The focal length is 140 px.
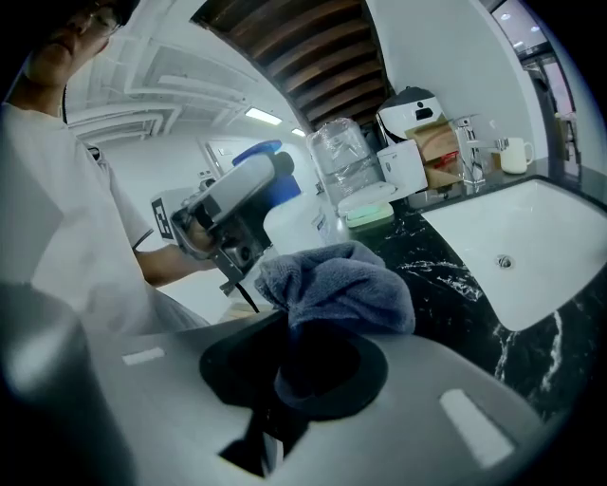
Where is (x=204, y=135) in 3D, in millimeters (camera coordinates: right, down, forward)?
(-1515, -1637, 1713)

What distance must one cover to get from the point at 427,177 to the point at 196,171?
8.054 feet

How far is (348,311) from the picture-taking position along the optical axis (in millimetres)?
86

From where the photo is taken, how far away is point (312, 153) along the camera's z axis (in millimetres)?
1275

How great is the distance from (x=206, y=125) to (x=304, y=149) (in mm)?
3826

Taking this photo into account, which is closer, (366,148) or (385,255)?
(385,255)

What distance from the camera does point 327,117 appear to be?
1749 millimetres

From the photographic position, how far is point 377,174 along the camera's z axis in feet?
3.723

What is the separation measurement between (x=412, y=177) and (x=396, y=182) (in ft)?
0.388

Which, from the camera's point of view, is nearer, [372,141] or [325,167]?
[325,167]

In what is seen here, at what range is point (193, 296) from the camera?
4.596 feet

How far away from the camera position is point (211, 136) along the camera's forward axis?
1.817 metres

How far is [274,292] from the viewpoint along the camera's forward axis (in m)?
0.099

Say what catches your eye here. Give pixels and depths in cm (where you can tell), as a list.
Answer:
- dispenser (293, 224)
- mug (514, 155)
- faucet (467, 142)
- cloth (340, 286): 9.0 cm

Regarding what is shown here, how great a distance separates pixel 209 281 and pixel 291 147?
13.962ft

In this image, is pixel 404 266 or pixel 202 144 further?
pixel 202 144

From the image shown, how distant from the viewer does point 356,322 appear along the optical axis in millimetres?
78

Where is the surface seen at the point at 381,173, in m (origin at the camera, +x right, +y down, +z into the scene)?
(0.732, -0.595, 1.130)
